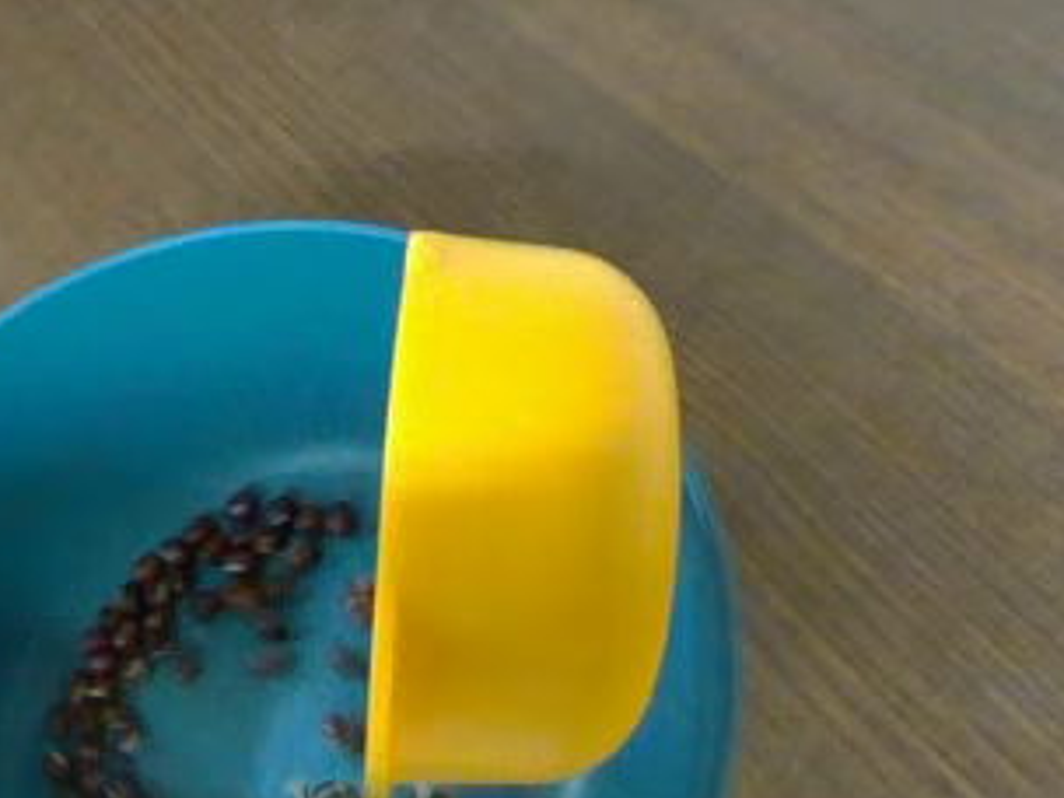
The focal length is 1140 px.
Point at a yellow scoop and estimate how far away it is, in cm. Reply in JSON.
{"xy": [526, 565], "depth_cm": 9.3}
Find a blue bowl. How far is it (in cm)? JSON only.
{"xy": [183, 376], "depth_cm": 24.7}
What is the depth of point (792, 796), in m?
0.254
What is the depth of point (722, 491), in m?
0.292
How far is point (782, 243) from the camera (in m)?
0.325
